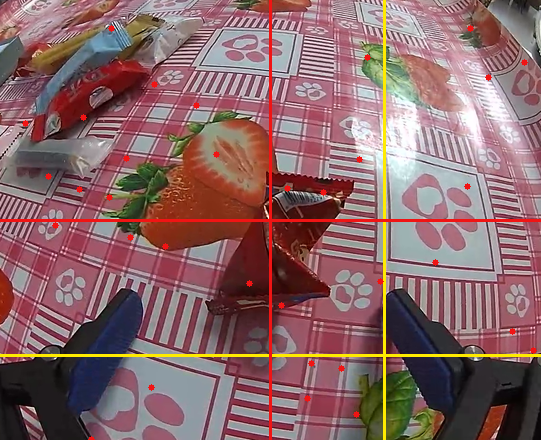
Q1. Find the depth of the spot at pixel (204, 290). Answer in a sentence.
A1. Along the camera's viewing axis, the spot at pixel (204, 290) is 11.3 centimeters out.

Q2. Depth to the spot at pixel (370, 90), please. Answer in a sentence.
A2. The camera depth at the spot at pixel (370, 90) is 17.1 centimeters.

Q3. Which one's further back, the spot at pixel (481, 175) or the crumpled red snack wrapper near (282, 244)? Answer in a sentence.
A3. Given the spot at pixel (481, 175) and the crumpled red snack wrapper near (282, 244), the farther one from the lens is the spot at pixel (481, 175).

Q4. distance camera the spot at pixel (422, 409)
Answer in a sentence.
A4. The camera depth at the spot at pixel (422, 409) is 8.7 centimeters.

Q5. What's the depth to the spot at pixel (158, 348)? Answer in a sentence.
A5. The distance between the lens and the spot at pixel (158, 348) is 10.0 centimeters.

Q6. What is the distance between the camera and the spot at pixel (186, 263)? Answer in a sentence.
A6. In camera coordinates, the spot at pixel (186, 263) has a depth of 11.8 centimeters.

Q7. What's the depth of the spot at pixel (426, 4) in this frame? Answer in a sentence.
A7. The z-distance from the camera to the spot at pixel (426, 4) is 26.6 centimeters.

